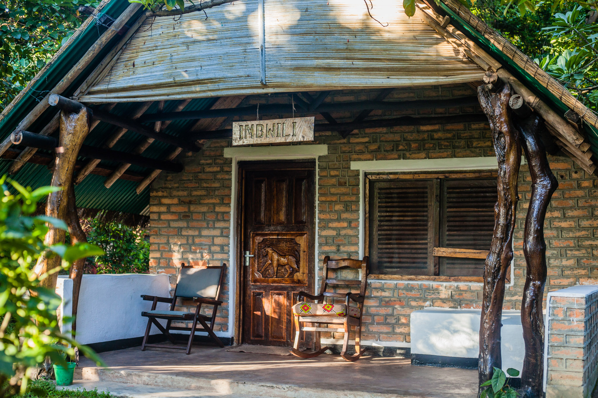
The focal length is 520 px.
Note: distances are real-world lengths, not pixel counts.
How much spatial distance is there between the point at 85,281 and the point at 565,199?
195 inches

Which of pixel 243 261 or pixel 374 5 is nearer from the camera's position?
pixel 374 5

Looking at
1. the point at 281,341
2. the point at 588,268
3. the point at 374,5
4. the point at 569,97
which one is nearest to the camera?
the point at 569,97

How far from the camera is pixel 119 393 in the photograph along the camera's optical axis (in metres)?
4.23

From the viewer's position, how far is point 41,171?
540 centimetres

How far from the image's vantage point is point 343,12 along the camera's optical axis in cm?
397

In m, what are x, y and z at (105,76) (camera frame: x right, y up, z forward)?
(-1.69, 1.07, 4.52)

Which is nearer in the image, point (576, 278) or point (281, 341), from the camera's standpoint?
point (576, 278)

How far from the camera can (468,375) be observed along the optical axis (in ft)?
15.1

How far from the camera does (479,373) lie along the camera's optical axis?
3.58 metres

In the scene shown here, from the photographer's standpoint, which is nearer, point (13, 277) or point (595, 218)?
point (13, 277)

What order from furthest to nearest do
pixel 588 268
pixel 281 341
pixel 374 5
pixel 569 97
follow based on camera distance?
pixel 281 341
pixel 588 268
pixel 374 5
pixel 569 97

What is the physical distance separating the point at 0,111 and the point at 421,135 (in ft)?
17.5

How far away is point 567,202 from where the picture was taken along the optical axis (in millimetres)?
5180

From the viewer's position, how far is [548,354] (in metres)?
3.51

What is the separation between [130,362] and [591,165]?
466 cm

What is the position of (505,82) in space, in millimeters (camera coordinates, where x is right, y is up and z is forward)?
(1430, 808, 3592)

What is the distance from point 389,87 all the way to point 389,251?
243 cm

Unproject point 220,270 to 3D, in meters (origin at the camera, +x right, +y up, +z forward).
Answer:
(-0.92, -0.83, 6.08)

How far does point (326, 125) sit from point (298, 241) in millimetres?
1402

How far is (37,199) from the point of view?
1131 mm

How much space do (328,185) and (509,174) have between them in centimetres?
259

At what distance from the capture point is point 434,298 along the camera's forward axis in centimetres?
549
